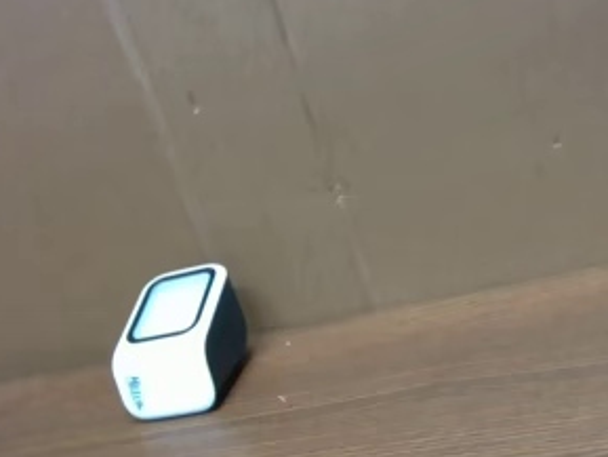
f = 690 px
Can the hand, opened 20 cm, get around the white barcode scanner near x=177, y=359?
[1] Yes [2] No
1
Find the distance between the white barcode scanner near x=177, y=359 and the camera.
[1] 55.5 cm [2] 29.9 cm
1
